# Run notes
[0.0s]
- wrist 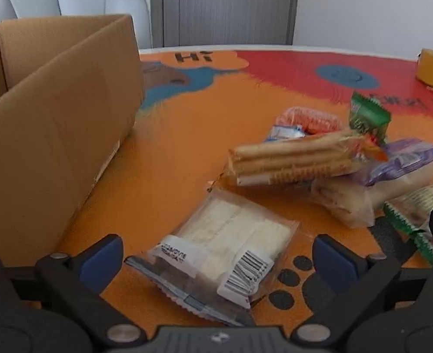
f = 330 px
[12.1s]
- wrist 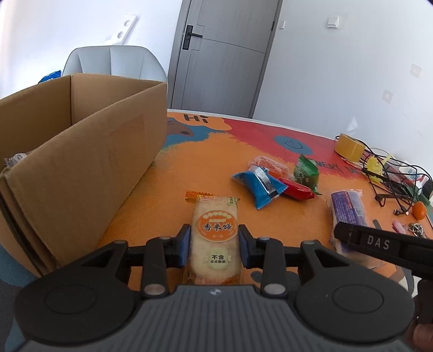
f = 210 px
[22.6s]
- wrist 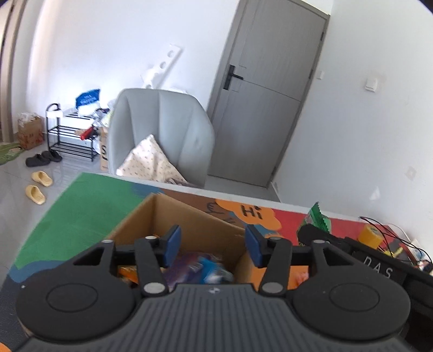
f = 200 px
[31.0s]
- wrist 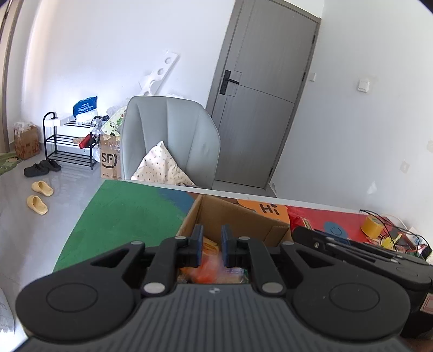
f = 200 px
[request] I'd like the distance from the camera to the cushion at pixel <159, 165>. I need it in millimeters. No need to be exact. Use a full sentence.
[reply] As far as I can tell, the cushion at pixel <159, 165> is 775 millimeters from the camera.
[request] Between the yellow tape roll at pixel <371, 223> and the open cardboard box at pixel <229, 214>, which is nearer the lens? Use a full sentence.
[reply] Looking at the open cardboard box at pixel <229, 214> and the yellow tape roll at pixel <371, 223>, the camera sits closer to the open cardboard box.
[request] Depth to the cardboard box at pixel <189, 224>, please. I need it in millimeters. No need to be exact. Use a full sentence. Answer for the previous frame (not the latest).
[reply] Relative to the camera, the cardboard box at pixel <189, 224> sits at a depth of 273 millimeters.
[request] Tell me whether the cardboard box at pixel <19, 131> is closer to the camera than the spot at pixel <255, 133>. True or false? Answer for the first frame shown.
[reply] True
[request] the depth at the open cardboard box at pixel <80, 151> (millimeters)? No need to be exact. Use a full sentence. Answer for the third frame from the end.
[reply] The open cardboard box at pixel <80, 151> appears at a camera distance of 89 millimeters.
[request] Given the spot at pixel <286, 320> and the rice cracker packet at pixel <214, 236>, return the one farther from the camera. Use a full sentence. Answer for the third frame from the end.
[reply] Between the spot at pixel <286, 320> and the rice cracker packet at pixel <214, 236>, the object deeper in the scene is the rice cracker packet at pixel <214, 236>.
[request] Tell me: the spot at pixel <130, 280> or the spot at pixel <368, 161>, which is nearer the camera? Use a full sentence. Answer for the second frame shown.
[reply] Of the spot at pixel <130, 280> and the spot at pixel <368, 161>, the camera is closer to the spot at pixel <130, 280>.
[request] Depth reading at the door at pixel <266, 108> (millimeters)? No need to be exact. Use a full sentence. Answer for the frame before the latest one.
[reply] The distance from the camera to the door at pixel <266, 108> is 1727 millimeters.
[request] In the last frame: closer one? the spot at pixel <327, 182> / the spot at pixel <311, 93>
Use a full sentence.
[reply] Of the two, the spot at pixel <327, 182> and the spot at pixel <311, 93>, the one nearest the camera is the spot at pixel <327, 182>.
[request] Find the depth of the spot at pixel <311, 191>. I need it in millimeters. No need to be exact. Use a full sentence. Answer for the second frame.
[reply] The estimated depth of the spot at pixel <311, 191> from the camera is 229 millimeters.
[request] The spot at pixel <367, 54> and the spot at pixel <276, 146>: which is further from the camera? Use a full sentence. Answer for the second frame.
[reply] In terms of distance to the camera, between the spot at pixel <367, 54> and the spot at pixel <276, 146> the larger belongs to the spot at pixel <367, 54>.
